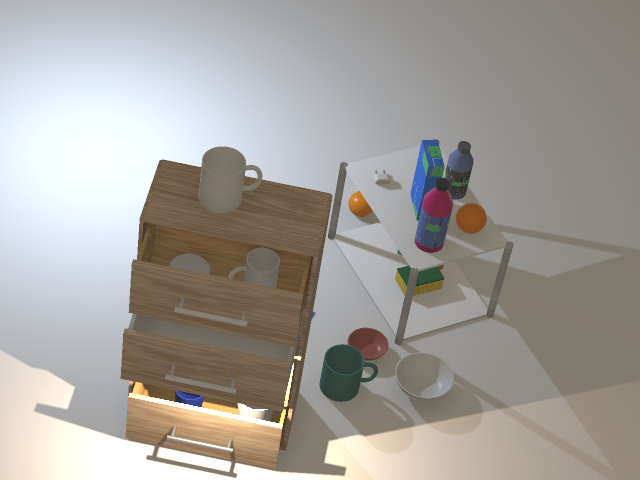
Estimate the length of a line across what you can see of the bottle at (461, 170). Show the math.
Actual size ≈ 5.8 cm
Edge pixels: (446, 167), (470, 173)
Size in the image = √((470 − 446)² + (173 − 167)²) = 25 px
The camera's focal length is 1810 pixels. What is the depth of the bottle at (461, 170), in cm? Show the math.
Distance from the camera = focal length × actual size ÷ size in the image = 1810 × 5.8 ÷ 25 = 419.9 cm
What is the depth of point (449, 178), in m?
4.227
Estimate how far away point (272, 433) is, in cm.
386.9
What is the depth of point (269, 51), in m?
4.944
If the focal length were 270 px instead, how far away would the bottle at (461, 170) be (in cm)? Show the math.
Distance from the camera = focal length × actual size ÷ size in the image = 270 × 5.8 ÷ 25 = 62.6 cm
